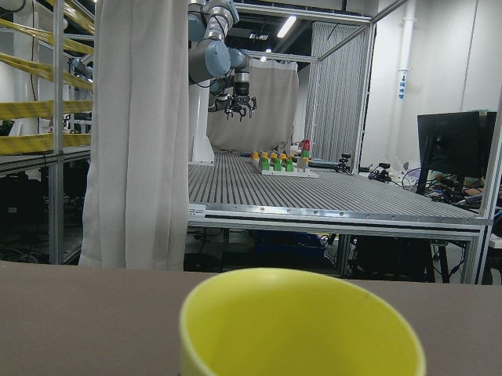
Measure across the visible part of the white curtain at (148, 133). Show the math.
Actual size ≈ 25.5 cm
Endpoints: (92, 130), (188, 136)
Size in pixels = √((188 - 92)² + (136 - 130)²) = 96 px
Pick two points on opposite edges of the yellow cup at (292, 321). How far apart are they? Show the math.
Actual size ≈ 7.0 cm
Endpoints: (180, 321), (406, 321)
Size in pixels = 406 - 180 = 226 px
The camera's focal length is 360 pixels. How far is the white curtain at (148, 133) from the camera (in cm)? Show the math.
Depth = focal length · actual size / size in pixels = 360 · 25.5 / 96 = 95.6 cm
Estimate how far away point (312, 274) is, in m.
0.146
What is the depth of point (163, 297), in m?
0.395
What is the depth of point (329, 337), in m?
0.139
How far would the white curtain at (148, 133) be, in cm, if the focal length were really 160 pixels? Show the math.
Depth = focal length · actual size / size in pixels = 160 · 25.5 / 96 = 42.5 cm
